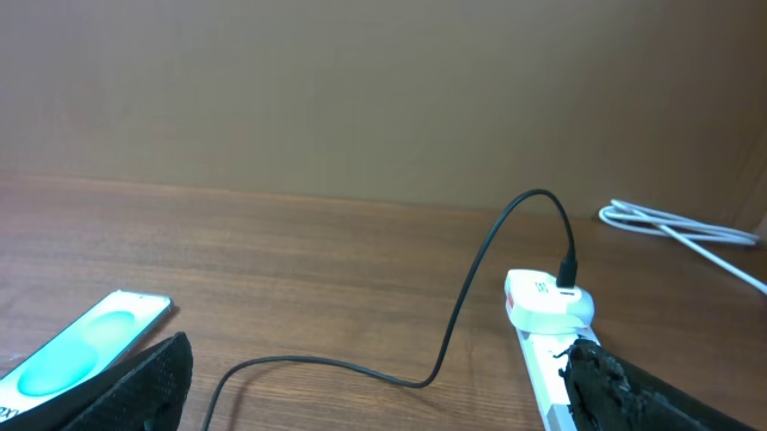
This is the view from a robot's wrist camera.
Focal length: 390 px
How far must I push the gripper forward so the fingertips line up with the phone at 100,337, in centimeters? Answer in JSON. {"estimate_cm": 18.4}
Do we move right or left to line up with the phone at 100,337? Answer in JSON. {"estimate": "left"}
